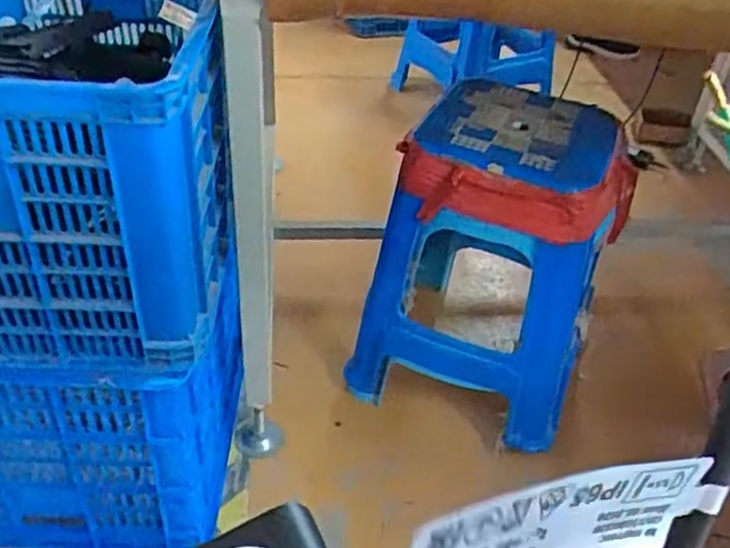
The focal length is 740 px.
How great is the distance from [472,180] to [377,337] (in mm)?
350

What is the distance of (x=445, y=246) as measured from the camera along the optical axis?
1.118 m

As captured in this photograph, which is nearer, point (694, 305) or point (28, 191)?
point (28, 191)

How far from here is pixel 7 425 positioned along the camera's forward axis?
35.34 inches

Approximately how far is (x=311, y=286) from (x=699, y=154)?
4.682 feet

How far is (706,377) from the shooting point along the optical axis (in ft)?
4.653

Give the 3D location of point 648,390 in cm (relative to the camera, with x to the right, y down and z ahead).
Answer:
(55.8, 23.0, 145.4)

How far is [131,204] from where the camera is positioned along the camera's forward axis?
70.7 centimetres

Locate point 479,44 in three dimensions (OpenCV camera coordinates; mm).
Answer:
(342, -688, 2216)

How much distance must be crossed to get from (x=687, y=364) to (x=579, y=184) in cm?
63.0

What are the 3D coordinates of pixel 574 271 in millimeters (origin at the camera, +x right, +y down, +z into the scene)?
(297, -3, 1046)

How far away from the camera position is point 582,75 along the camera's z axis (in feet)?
8.732

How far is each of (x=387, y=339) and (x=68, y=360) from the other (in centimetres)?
55.0

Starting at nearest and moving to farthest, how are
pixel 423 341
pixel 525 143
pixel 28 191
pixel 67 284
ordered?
pixel 28 191, pixel 67 284, pixel 525 143, pixel 423 341

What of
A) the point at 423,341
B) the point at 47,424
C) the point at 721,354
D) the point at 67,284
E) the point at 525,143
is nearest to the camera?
the point at 67,284

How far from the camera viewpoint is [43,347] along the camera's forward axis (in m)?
0.824

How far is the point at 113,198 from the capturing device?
0.695 meters

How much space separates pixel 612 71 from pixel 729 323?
1.477 metres

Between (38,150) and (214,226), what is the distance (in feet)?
0.878

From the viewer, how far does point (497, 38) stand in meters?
2.247

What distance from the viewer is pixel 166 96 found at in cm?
63.3

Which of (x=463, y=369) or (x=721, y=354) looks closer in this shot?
(x=463, y=369)
